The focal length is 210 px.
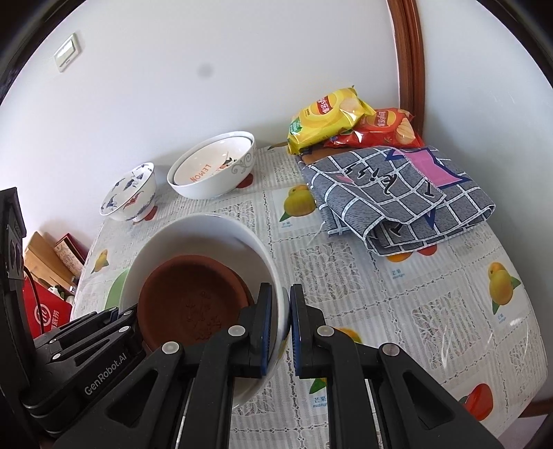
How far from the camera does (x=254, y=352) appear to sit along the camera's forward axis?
69 millimetres

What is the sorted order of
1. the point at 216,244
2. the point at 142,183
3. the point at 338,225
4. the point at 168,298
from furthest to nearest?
1. the point at 142,183
2. the point at 338,225
3. the point at 216,244
4. the point at 168,298

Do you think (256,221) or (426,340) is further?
(256,221)

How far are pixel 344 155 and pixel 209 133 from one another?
1.105 feet

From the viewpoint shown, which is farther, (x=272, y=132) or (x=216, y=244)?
(x=272, y=132)

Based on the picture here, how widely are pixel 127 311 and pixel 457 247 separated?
0.37m

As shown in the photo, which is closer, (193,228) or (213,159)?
(193,228)

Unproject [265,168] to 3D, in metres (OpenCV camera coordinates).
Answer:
(-0.032, -0.141, 0.428)

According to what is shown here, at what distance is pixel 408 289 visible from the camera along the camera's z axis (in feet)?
0.70

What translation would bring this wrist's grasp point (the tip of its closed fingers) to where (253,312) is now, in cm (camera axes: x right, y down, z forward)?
(-1.3, -0.1, -3.6)

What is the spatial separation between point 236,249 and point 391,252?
18.5 centimetres

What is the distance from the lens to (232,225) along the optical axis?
12.5cm

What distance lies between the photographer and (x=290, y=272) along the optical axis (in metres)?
0.27

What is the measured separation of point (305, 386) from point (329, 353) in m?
0.16

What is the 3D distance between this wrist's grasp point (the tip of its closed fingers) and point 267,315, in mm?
41

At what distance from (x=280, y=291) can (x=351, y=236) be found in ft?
0.68

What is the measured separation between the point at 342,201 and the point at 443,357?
8.62 inches

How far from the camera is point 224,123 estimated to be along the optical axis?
451mm

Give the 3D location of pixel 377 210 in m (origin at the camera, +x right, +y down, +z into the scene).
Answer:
(0.103, -0.027, 0.209)

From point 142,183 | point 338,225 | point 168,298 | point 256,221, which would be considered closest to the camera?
point 168,298

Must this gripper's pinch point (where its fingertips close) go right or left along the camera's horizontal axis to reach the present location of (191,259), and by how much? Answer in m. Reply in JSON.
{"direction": "left", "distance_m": 0.055}

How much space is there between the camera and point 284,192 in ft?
1.16

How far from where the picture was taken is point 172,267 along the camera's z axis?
11.8 cm

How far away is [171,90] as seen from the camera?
35.8 cm

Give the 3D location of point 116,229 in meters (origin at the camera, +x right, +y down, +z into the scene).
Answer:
(-0.436, -0.017, 0.444)

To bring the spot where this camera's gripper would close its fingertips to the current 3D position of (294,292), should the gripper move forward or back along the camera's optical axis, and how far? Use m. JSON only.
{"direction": "back", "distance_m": 0.029}

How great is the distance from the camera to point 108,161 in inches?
16.97
